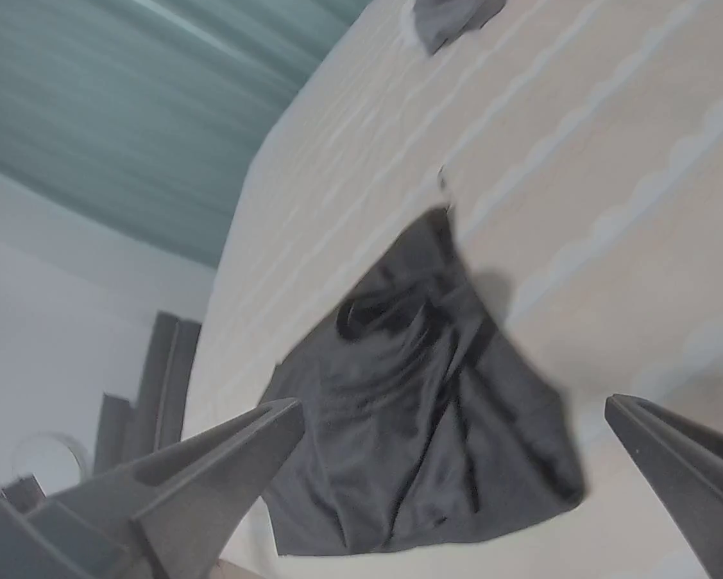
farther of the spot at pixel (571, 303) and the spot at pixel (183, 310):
the spot at pixel (183, 310)
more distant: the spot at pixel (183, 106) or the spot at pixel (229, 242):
the spot at pixel (183, 106)
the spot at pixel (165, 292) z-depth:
2369 millimetres
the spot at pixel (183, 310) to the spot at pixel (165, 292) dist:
187 millimetres
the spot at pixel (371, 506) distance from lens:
198 millimetres
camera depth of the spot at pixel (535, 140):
189 millimetres
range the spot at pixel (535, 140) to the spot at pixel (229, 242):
1095 millimetres
